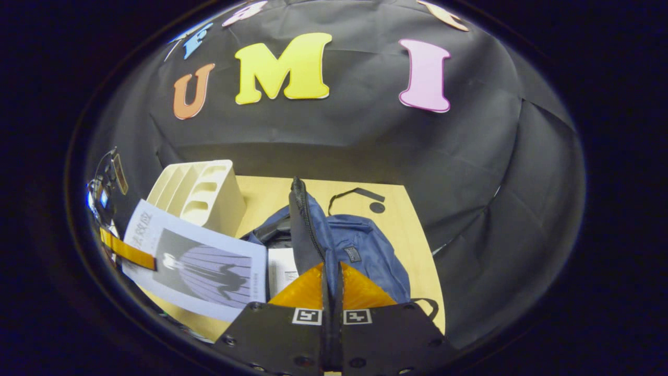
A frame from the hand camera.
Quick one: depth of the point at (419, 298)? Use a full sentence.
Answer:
Relative to the camera, the point at (419, 298) sits at a depth of 34.4 cm.
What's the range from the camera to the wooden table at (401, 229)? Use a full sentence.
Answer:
Measured from the camera, the wooden table at (401, 229) is 54.2 cm away.
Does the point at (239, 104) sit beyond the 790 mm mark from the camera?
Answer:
No.
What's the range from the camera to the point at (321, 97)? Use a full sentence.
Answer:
The distance between the lens and the point at (321, 97) is 45.5 cm.
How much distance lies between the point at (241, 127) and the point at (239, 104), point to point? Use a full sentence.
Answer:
The point at (239, 104) lies at a distance from the point at (241, 127) of about 11.5 cm.
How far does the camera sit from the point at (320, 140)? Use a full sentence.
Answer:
In this image, the depth of the point at (320, 140) is roughly 56.9 cm.
